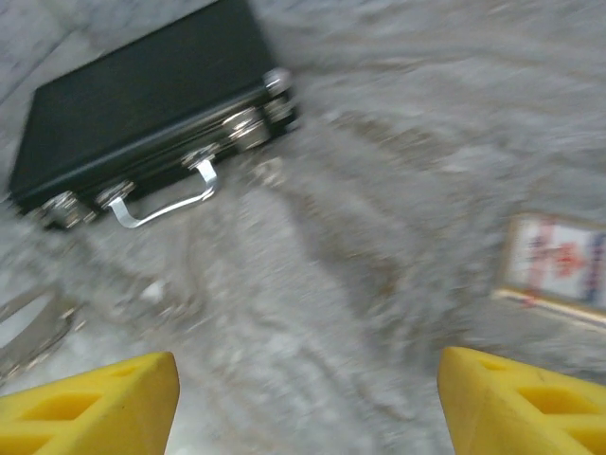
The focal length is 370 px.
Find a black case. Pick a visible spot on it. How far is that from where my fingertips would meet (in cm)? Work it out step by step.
Where the fingertips would meet: pixel (308, 368), depth ~ 9.3 cm
Black case: pixel (196, 92), depth ~ 34.4 cm
Forward = object depth - fingertip depth = 34.4 - 9.3 = 25.1 cm
Right of the fingertips ~ -10.2 cm
Down from the fingertips ~ -16.2 cm
Straight-line distance = sqrt(forward**2 + right**2 + down**2) = sqrt(25.1**2 + (-10.2)**2 + (-16.2)**2) = 31.6 cm
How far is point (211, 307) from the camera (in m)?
0.295
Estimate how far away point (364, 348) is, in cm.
24.4
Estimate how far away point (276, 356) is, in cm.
25.8
